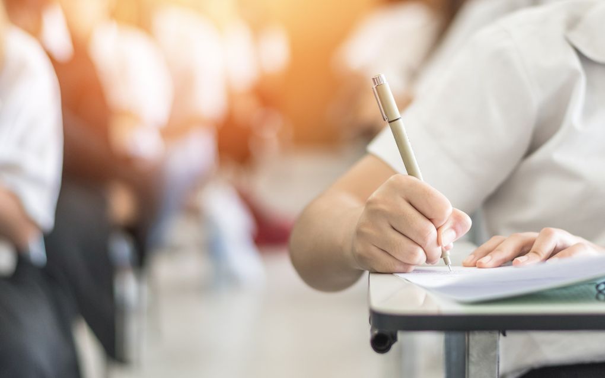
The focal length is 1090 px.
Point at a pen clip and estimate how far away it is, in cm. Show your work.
Location: (380, 104)
Endpoints: (373, 87), (386, 121)
Size in the image = sqrt((386 - 373)^2 + (121 - 87)^2) = 36 px
Real size: about 2.5 cm
Depth = focal length * real size / size in the image = 1090 * 2.5 / 36 = 75.7 cm
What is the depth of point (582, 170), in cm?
83.7
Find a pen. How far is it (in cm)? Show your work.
Location: (399, 136)
Endpoints: (375, 76), (450, 270)
Size in the image = sqrt((450 - 375)^2 + (270 - 76)^2) = 208 px
Real size: about 14.2 cm
Depth = focal length * real size / size in the image = 1090 * 14.2 / 208 = 74.4 cm
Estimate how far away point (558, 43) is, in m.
0.862
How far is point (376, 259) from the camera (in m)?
0.729
